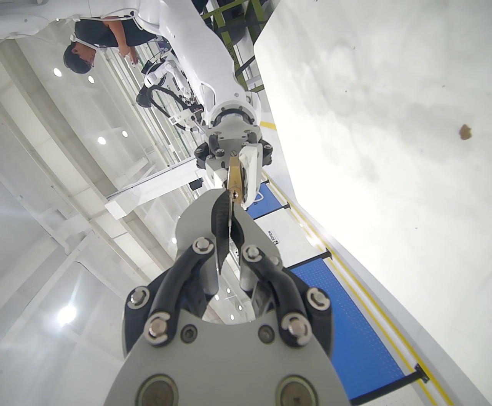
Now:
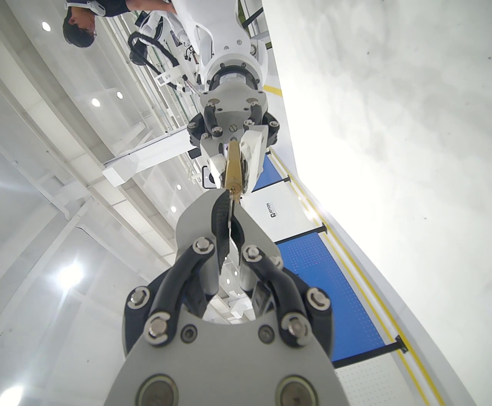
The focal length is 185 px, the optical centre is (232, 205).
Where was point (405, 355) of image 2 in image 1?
[427, 385]
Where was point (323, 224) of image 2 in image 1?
[327, 250]
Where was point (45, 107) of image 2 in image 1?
[53, 144]
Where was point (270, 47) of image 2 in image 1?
[262, 88]
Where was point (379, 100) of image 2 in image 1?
[361, 128]
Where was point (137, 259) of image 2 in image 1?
hidden
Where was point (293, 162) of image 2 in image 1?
[291, 189]
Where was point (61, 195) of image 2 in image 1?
[63, 228]
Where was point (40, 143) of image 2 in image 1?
[46, 179]
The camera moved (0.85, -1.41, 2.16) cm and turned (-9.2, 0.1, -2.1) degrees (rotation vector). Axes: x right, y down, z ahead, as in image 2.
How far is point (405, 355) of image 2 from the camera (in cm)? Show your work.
Match in image 1: (427, 385)
Lens distortion: too large to triangulate
Depth by eye ≈ 134.4 cm
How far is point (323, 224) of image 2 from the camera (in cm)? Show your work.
Match in image 1: (327, 250)
Lens distortion: small
With the camera's turn undone = (327, 250) rotated by (9.2, -0.1, 2.1) degrees = (323, 223)
Parallax in y = 223 - 224 = -1 px, too small to triangulate
Depth by eye ≈ 256.7 cm
